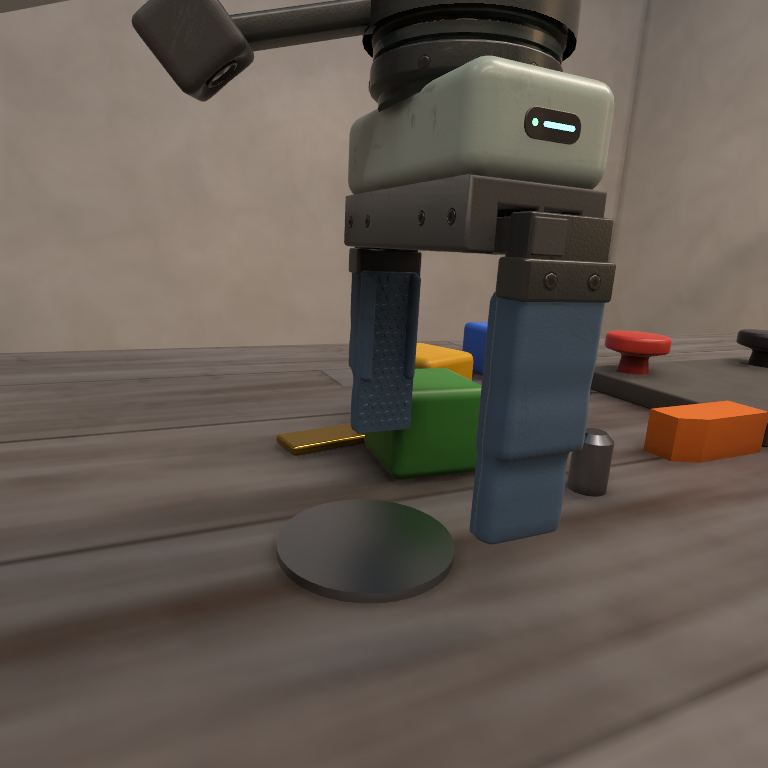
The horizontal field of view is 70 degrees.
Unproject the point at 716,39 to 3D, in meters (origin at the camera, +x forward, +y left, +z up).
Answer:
(3.580, -2.184, 2.263)

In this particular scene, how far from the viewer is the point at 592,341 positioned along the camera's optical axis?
15.4 cm

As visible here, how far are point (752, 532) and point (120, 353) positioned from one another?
55.1 centimetres

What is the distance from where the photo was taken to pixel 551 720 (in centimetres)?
14.5

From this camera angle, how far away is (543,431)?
15.4 centimetres

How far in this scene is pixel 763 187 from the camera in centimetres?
336.8

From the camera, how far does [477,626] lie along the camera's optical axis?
0.18m

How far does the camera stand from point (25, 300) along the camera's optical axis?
2881mm

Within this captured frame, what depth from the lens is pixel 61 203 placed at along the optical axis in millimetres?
2843

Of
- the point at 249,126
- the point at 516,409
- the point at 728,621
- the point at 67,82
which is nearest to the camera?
the point at 516,409

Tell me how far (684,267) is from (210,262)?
3.23m

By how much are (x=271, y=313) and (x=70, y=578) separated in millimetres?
3336

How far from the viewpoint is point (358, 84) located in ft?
10.88

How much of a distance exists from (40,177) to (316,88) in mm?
1584

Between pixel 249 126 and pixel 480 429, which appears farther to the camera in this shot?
pixel 249 126

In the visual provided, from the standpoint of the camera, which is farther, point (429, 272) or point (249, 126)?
point (429, 272)

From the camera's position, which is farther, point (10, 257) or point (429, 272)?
point (429, 272)

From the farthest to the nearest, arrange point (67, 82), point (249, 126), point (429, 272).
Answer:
1. point (429, 272)
2. point (249, 126)
3. point (67, 82)

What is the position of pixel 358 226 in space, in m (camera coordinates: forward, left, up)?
(0.213, 0.010, 0.062)

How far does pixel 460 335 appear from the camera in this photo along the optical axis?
13.309ft

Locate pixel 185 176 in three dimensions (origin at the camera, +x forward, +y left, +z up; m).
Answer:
(3.051, 1.111, 1.161)

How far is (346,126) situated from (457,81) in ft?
11.64

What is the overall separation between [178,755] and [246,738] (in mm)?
16
